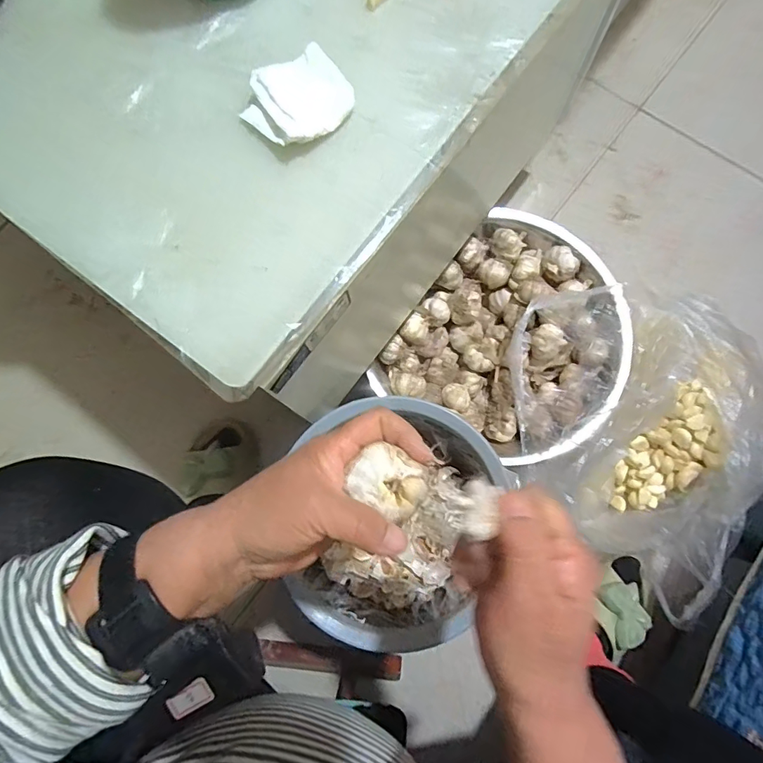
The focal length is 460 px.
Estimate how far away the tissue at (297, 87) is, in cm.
34.4
